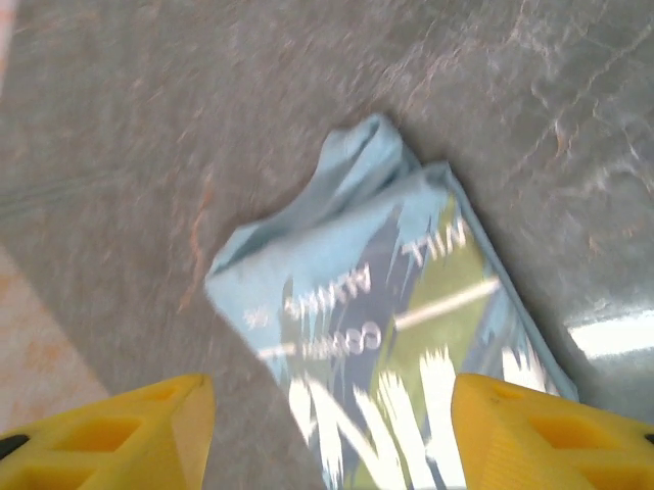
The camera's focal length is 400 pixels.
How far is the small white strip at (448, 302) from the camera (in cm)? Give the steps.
Real size ≈ 6.0 cm
Opposite edges: (396, 324), (500, 282)
Size in the image = sqrt((500 - 396)^2 + (324 - 282)^2) = 112 px
Depth = focal length * real size / size in the image = 400 * 6.0 / 112 = 21.4 cm
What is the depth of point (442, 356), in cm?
21.8
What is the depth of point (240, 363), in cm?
39.9
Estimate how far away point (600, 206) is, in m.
0.182
